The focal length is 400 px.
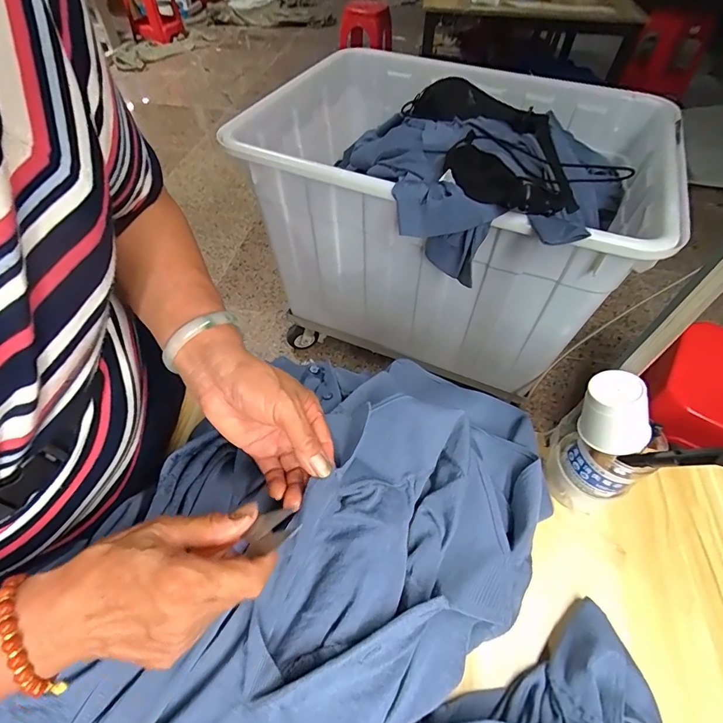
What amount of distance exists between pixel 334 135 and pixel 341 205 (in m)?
0.49

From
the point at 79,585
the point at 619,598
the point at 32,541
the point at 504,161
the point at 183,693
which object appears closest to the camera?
the point at 79,585

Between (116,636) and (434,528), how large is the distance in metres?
0.24

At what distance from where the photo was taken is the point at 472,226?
28.26 inches

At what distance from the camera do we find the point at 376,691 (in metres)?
0.29

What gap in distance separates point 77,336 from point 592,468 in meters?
0.46

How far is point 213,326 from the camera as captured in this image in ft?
1.04

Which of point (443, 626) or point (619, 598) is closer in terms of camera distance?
point (443, 626)

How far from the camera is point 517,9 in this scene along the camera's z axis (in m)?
1.82

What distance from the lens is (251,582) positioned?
0.24 metres

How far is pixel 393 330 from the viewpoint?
1157 mm

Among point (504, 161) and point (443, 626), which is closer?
point (443, 626)

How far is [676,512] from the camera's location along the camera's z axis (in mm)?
463

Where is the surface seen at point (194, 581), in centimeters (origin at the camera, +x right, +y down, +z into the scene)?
(-9.6, 12.6, 23.0)

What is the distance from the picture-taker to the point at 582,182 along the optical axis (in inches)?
36.55

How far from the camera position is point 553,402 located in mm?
1385

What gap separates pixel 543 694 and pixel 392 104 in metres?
1.42

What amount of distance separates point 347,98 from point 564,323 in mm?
941

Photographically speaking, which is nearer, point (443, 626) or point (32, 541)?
point (32, 541)

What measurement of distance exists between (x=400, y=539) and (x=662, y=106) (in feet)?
4.28

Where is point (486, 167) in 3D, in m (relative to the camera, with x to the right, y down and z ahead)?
(0.243, -0.379, 0.781)

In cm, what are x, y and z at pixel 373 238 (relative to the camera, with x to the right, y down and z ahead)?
(2.7, -28.1, 91.8)

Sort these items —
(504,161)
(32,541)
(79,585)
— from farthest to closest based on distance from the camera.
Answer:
(504,161), (32,541), (79,585)
